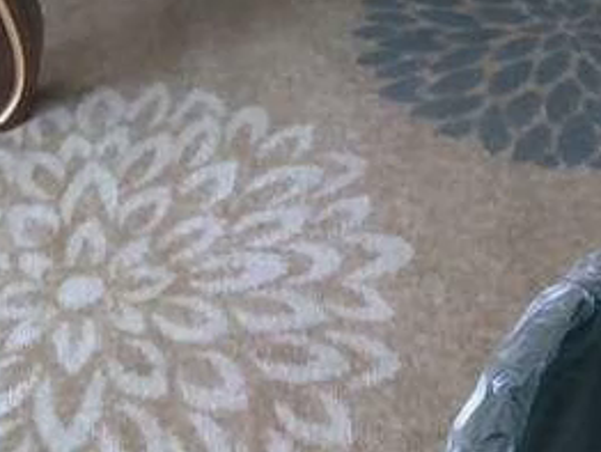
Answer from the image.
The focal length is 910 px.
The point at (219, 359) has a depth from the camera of 596 millimetres.
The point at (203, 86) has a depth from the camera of 802 millimetres.
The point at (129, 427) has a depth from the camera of 566 millimetres.
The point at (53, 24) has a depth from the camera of 885 millimetres.
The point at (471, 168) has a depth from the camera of 697 millimetres.
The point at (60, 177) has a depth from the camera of 736 millimetres.
